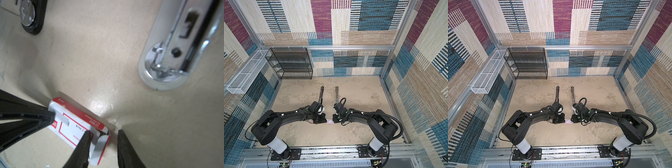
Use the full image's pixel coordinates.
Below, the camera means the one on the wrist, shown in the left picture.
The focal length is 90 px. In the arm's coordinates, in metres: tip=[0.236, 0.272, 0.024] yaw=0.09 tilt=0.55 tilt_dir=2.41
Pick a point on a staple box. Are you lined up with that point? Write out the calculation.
Staple box: at (76, 123)
Spot straight below the gripper: (103, 136)
Gap right in the image ≈ -0.031 m
Gap up in the image ≈ 0.008 m
Image right, in the arm's axes = (cos(yaw), sin(yaw)) = (cos(0.09), sin(0.09)) = (0.996, 0.090)
Image up, in the arm's axes = (-sin(yaw), cos(yaw)) = (-0.090, 0.996)
Move = gap right × image right + gap up × image up = -0.031 × (0.996, 0.090) + 0.008 × (-0.090, 0.996) = (-0.032, 0.005) m
Goal = tip + move = (0.236, 0.272) + (-0.032, 0.005) = (0.204, 0.277) m
Length of the move = √((-0.032)² + 0.005²) = 0.032 m
Lined up (within 0.02 m)? 0.032 ≥ 0.02, so no
